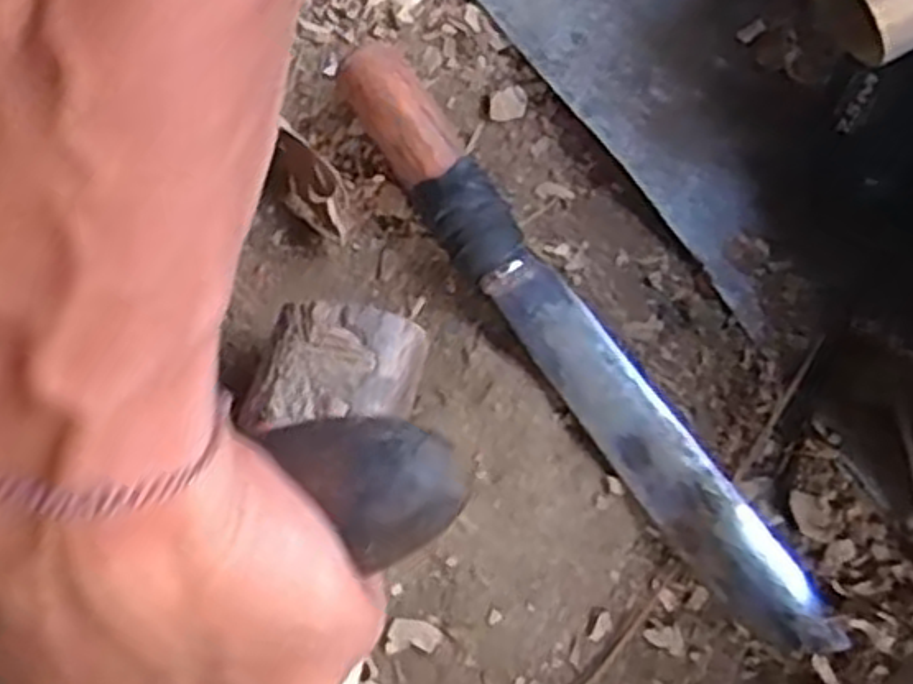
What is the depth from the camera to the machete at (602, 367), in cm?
48.7
